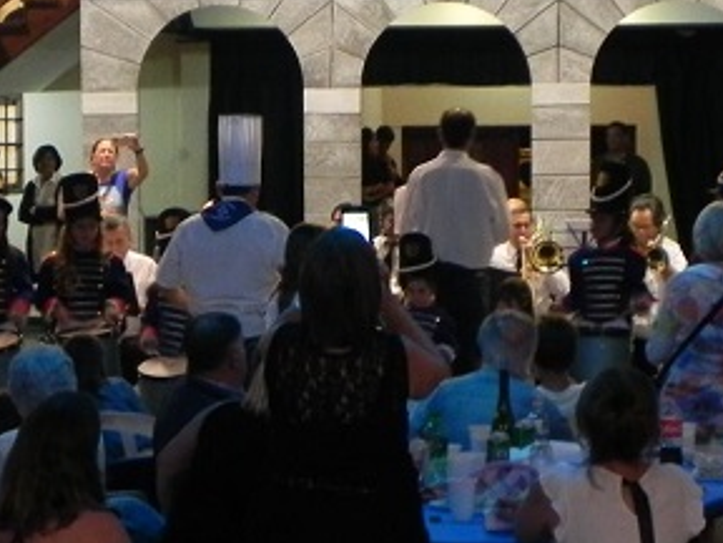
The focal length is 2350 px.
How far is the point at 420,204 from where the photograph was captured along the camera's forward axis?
1089 cm

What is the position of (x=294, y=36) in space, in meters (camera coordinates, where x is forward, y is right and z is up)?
(15.63, -0.44, 1.56)

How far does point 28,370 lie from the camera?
5828 mm

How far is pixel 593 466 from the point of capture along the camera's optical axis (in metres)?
5.09

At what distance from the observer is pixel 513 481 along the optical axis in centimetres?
583

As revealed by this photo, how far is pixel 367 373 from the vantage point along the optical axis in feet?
13.9

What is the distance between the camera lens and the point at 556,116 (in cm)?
1560

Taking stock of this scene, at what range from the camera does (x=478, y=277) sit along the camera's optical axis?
1094 centimetres

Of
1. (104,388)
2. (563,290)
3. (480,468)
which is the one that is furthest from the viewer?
(563,290)

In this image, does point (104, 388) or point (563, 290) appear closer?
point (104, 388)

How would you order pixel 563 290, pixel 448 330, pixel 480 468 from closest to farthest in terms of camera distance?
1. pixel 480 468
2. pixel 448 330
3. pixel 563 290

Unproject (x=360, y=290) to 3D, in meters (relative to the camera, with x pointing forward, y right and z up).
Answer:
(4.19, 0.00, -0.03)

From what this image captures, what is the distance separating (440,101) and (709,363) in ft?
35.2

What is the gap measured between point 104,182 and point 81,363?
6382 millimetres

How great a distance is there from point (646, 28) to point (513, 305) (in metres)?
9.97

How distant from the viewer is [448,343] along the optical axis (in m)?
8.70

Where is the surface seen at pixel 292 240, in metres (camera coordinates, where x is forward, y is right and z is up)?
(7.88, -0.23, 0.11)

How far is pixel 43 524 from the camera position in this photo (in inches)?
182

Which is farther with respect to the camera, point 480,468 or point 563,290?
point 563,290

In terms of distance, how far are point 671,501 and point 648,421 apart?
0.19 m

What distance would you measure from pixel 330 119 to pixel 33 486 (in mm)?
11236

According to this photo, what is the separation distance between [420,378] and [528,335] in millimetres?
1828
